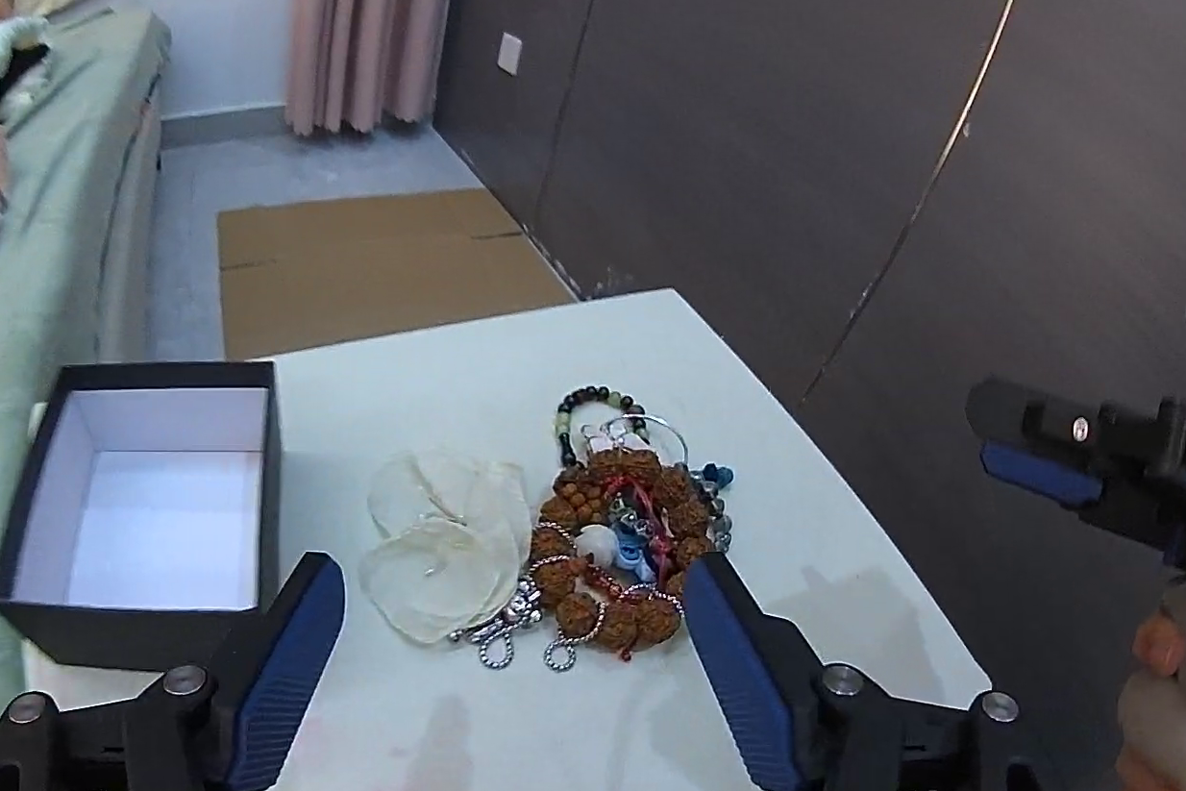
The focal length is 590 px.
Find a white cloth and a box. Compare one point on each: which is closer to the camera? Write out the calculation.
White cloth: at (455, 519), depth ≈ 25.9 cm
Box: at (326, 272), depth ≈ 110.3 cm
Comparison: 25.9 < 110.3
Closer: white cloth
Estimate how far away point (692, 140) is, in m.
0.812
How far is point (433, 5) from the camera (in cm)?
132.7
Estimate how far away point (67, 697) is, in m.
0.164
